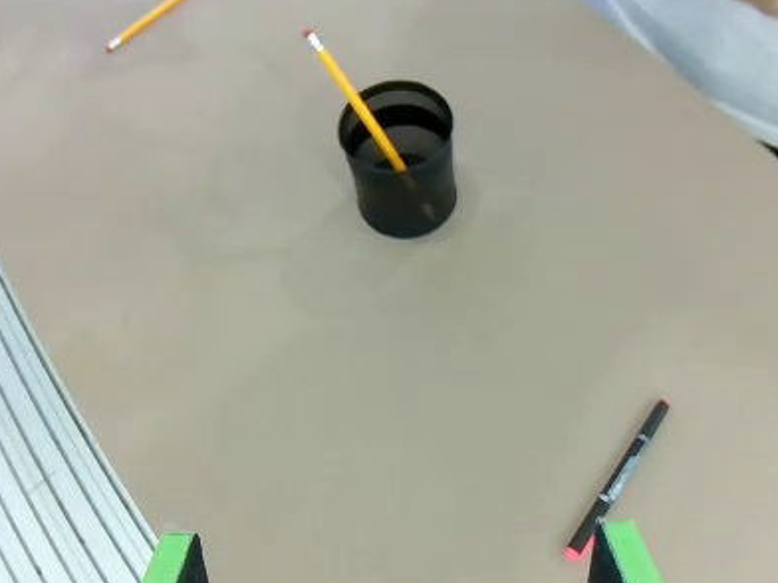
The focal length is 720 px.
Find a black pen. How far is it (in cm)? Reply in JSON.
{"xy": [636, 451], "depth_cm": 48.7}
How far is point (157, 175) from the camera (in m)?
0.626
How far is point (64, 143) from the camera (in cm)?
65.5
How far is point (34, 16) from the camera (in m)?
0.735
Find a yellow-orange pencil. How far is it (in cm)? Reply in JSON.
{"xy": [173, 0], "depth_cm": 70.4}
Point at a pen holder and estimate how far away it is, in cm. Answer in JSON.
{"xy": [407, 203], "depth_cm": 52.6}
